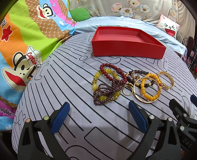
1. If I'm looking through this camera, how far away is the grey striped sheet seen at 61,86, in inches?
roughly 6.1 in
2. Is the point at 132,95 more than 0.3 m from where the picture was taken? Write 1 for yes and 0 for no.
0
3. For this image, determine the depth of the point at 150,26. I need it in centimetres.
roughly 63.5 cm
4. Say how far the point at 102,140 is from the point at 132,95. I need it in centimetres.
roughly 9.2 cm
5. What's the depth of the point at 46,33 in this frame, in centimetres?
roughly 30.6 cm
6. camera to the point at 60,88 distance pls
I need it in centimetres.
roughly 15.1 cm
